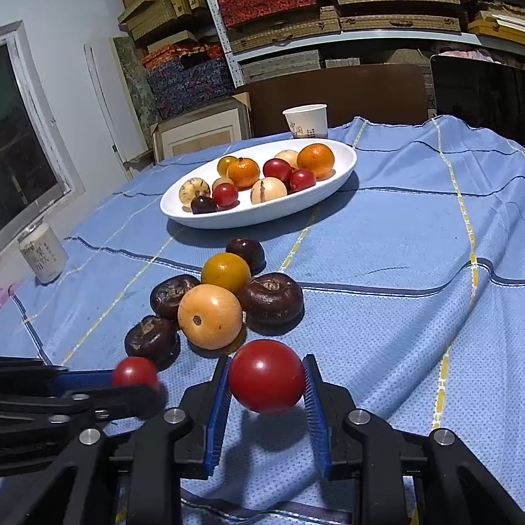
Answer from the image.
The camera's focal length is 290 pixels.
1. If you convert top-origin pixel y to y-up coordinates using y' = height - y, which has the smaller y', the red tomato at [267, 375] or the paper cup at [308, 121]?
The red tomato.
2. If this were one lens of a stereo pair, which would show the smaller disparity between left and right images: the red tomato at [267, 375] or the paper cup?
The paper cup.
